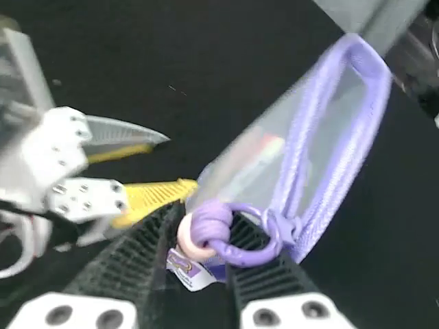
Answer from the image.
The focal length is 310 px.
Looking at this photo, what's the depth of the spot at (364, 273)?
I'd estimate 34.3 centimetres.
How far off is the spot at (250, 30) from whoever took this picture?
Roughly 38.7 centimetres from the viewpoint.
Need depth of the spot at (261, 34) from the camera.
Roughly 38.8 centimetres from the viewpoint.
